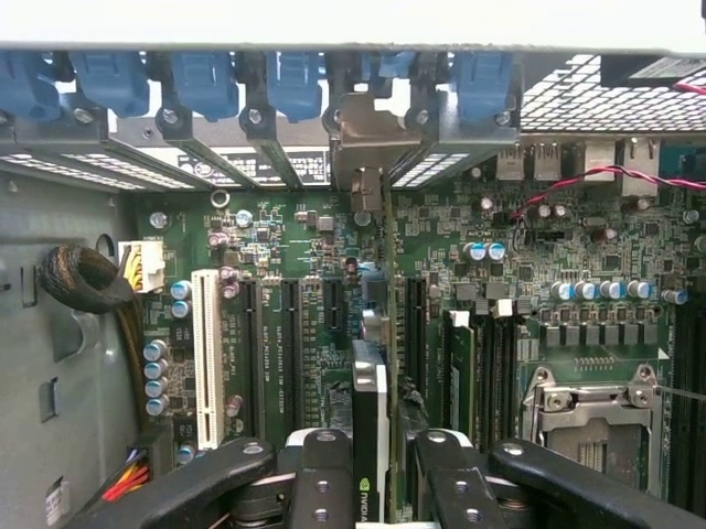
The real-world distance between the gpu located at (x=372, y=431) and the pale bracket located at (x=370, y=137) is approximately 91mm.
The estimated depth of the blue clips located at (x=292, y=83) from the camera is 93mm.
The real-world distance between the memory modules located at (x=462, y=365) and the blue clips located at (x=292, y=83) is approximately 150mm.
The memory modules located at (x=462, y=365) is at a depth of 200mm.
